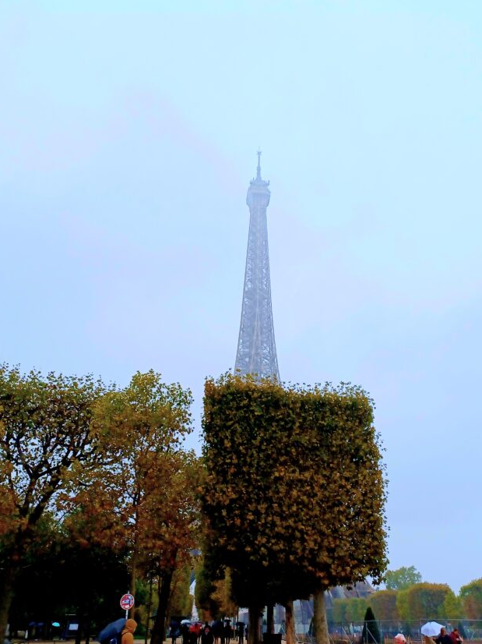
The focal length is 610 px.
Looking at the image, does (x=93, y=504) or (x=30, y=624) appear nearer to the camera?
(x=93, y=504)

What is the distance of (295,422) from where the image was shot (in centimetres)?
2442

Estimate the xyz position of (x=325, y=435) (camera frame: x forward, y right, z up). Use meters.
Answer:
(24.62, 3.39, -4.59)

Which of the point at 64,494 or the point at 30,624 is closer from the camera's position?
the point at 64,494

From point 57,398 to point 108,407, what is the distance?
436cm

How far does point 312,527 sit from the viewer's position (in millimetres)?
22681

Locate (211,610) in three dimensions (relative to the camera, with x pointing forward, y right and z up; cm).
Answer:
(6452, -304, -3001)

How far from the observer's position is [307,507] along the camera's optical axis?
2288 centimetres

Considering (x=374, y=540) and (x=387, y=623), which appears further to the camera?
(x=387, y=623)

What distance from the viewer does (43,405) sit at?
2768cm

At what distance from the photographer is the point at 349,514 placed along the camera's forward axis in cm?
2343

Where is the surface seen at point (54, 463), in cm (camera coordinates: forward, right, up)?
(2813, -839, -641)

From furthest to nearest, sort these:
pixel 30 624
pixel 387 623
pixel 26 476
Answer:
pixel 30 624
pixel 387 623
pixel 26 476

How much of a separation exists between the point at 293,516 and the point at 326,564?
6.97 feet

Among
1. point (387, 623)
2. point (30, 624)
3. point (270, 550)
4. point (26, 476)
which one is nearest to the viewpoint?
point (270, 550)

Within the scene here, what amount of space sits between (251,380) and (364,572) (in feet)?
28.3

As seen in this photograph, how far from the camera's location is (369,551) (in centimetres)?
2325

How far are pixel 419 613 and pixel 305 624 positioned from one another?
14.0 metres

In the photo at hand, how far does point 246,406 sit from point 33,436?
9.94m

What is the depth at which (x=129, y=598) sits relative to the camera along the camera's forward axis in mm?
19496

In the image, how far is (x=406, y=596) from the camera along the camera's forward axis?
76414 millimetres

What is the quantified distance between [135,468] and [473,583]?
6569cm

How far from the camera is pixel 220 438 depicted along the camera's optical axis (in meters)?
24.6
